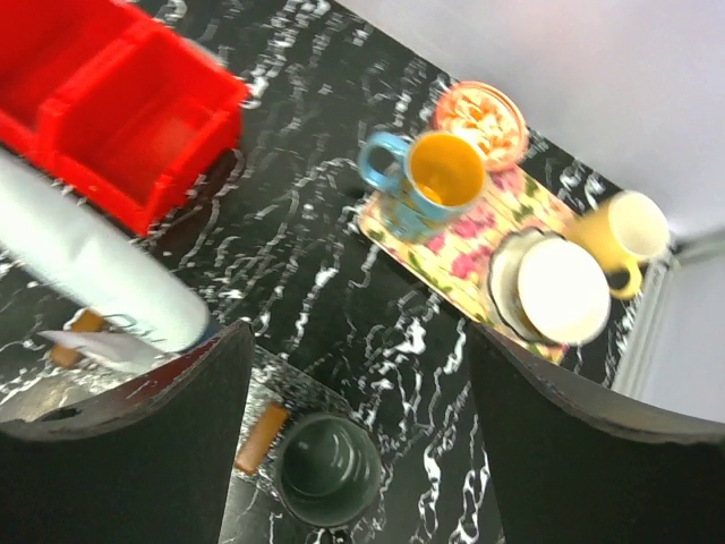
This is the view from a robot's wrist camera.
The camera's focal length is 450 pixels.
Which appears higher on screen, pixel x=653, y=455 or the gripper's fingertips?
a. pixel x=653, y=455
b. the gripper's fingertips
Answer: b
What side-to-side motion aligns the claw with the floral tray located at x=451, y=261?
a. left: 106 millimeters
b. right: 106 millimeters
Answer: b
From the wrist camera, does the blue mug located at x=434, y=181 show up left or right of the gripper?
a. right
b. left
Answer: a
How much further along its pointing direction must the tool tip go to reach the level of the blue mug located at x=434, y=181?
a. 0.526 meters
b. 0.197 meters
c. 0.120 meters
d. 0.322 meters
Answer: d
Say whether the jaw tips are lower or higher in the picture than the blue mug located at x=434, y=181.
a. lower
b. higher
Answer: a
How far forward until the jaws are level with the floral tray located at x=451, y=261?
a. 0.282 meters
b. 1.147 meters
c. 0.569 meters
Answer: a
